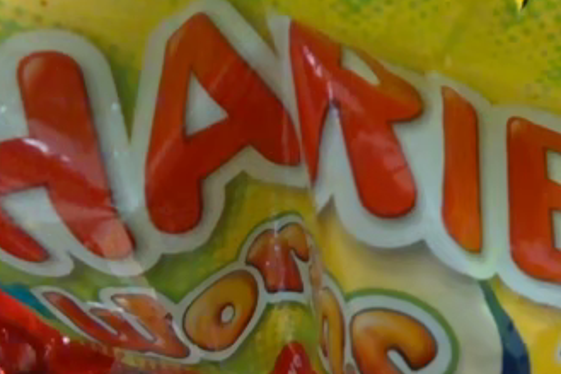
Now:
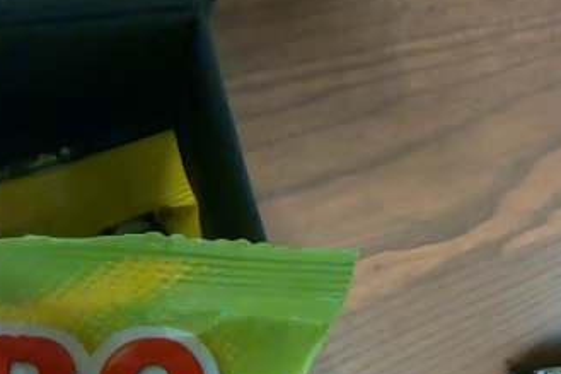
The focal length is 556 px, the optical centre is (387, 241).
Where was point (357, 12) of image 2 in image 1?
out of view
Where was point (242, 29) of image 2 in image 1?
out of view
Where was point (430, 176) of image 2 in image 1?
out of view
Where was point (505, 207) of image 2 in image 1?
out of view
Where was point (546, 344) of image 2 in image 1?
out of view
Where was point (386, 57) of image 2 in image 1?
out of view
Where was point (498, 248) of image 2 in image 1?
out of view
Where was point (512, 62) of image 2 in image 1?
out of view
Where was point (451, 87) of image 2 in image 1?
out of view
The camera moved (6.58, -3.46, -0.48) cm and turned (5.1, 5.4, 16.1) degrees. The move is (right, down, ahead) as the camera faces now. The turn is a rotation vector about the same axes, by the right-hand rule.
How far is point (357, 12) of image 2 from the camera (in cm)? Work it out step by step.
Same point in image 1: out of view, so can't triangulate
Depth ≈ 19.6 cm
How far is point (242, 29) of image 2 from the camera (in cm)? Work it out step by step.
Same point in image 1: out of view, so can't triangulate
Depth ≈ 18.0 cm
